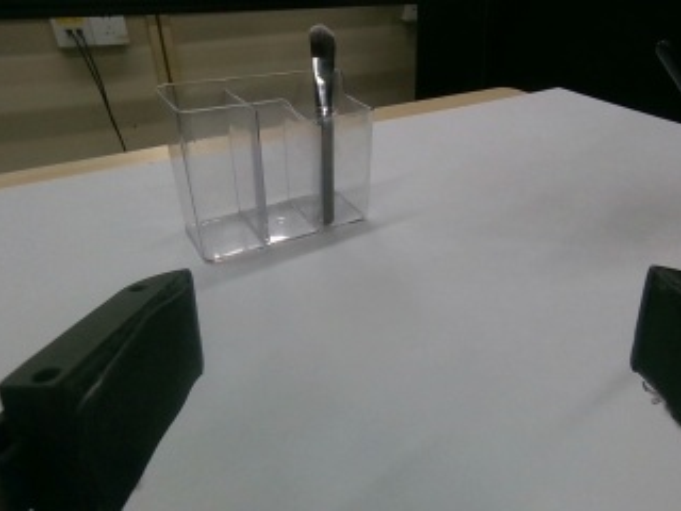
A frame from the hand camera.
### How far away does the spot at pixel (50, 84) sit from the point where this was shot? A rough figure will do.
About 4 ft

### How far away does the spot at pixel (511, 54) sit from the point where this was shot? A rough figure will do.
About 5 ft

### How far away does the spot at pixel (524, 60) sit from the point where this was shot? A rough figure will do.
About 4 ft

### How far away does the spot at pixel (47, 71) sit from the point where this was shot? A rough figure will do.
About 4 ft

